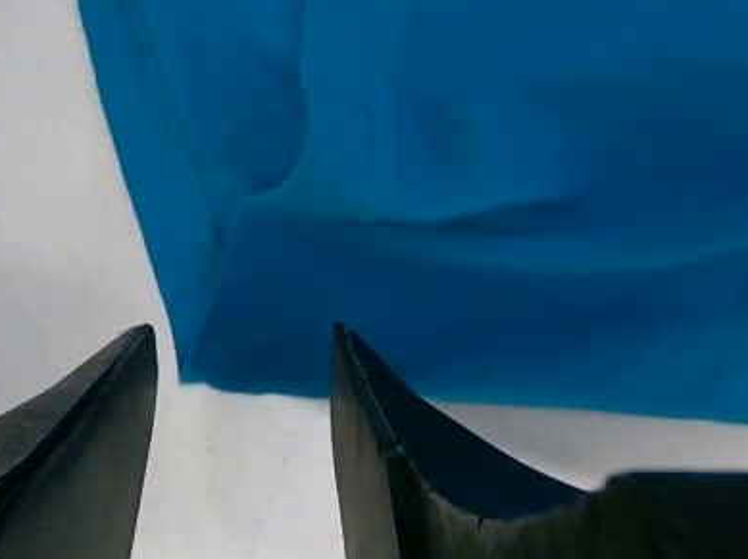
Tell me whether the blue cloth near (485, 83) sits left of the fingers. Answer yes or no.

no

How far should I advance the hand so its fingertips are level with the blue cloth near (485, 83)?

3.2 cm more.

